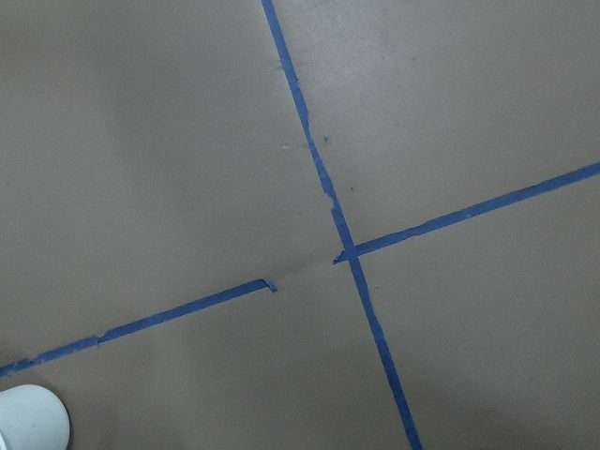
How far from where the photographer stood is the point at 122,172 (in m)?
0.444

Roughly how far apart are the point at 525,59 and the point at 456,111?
3.09 inches

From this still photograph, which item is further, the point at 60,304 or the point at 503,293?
the point at 60,304

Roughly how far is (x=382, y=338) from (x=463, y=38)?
29.1 centimetres

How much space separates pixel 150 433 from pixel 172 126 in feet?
0.996

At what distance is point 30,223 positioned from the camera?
453 millimetres

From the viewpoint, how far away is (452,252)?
394mm

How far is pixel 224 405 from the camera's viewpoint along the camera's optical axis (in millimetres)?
411

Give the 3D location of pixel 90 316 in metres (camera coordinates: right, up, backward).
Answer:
(-0.212, -0.094, -0.436)

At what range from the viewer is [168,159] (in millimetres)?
439

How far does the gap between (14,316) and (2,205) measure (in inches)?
4.63

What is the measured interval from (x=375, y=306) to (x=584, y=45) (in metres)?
0.305

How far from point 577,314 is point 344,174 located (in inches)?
9.40

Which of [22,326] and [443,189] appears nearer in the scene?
[443,189]

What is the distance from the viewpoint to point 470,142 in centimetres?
40.0

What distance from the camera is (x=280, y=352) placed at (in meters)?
0.408

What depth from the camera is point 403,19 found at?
41.8cm

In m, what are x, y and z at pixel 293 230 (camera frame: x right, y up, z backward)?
(-0.007, -0.006, -0.416)

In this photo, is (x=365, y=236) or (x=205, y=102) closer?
(x=365, y=236)

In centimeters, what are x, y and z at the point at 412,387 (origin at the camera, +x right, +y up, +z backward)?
(10.0, -14.8, -39.0)

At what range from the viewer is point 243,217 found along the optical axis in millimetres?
423
